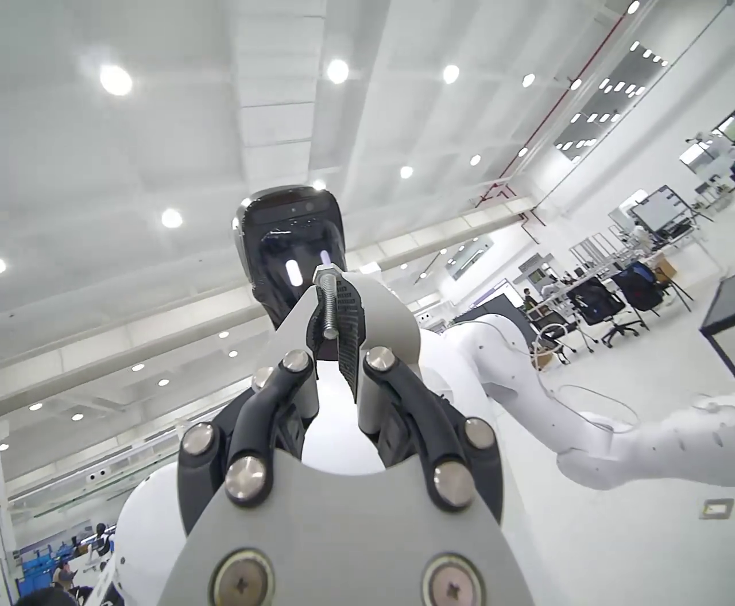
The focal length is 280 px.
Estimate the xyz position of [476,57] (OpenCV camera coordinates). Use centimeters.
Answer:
(175.2, -336.8, 374.2)

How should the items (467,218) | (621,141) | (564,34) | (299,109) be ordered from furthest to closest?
1. (467,218)
2. (621,141)
3. (564,34)
4. (299,109)

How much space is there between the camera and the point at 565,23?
3.74 meters

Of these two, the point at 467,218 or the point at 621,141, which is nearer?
the point at 621,141

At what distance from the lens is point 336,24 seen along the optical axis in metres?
2.85

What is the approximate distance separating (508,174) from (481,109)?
2491 mm

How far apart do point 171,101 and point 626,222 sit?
6.83m

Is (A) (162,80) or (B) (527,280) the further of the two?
(B) (527,280)

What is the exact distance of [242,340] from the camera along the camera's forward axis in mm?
5468

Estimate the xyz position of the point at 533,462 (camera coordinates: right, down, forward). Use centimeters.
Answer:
(142.9, 135.7, 209.2)

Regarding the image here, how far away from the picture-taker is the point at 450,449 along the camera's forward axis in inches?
2.49

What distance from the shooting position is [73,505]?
4.46m

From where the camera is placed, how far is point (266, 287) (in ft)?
1.27

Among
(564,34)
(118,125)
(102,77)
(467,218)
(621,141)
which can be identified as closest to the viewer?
(102,77)

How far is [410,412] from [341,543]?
32 mm

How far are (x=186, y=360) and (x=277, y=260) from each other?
5.85m

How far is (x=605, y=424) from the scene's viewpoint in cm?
42.7

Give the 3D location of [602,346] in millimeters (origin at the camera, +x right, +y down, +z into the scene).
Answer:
(2748, 607, 2881)

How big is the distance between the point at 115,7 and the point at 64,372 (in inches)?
184.65

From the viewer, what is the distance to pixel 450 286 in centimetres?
701.7

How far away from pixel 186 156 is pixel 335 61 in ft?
6.88

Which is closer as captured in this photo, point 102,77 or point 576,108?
point 102,77

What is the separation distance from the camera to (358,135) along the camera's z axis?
4027 mm
